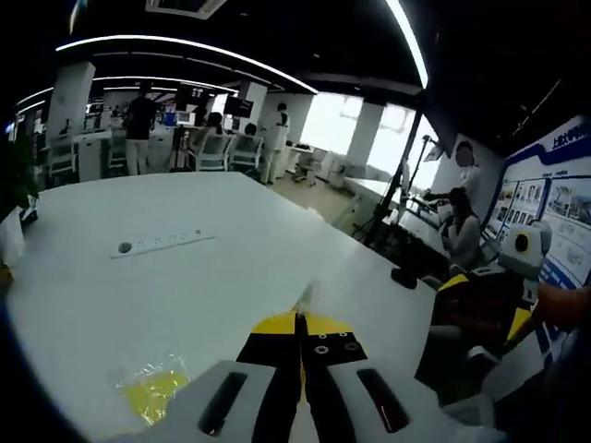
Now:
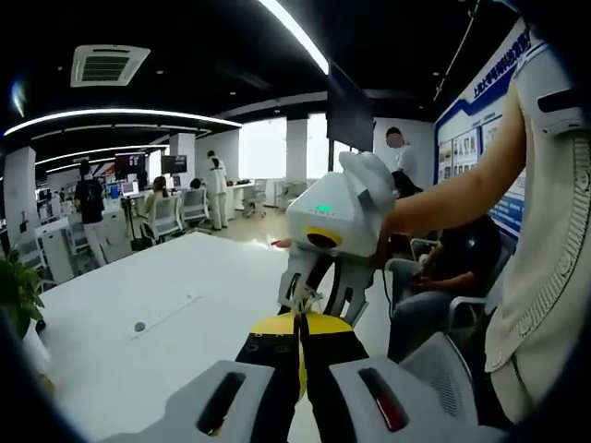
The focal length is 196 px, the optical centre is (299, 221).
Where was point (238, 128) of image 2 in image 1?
[313, 94]
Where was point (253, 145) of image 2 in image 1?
[323, 115]
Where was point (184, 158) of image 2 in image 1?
[250, 104]
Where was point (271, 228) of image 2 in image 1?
[315, 200]
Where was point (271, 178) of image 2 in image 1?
[332, 152]
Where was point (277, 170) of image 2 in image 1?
[339, 146]
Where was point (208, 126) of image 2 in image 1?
[282, 84]
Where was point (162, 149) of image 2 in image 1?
[230, 94]
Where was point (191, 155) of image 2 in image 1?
[258, 106]
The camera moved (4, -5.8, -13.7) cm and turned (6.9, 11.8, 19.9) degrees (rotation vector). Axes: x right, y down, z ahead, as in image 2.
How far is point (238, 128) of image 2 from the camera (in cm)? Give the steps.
Same point in image 1: (313, 94)
Lens distortion: too large to triangulate
Estimated depth ~ 540.8 cm
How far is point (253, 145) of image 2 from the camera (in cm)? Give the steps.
Same point in image 1: (323, 115)
Lens distortion: too large to triangulate
Estimated depth ~ 540.4 cm
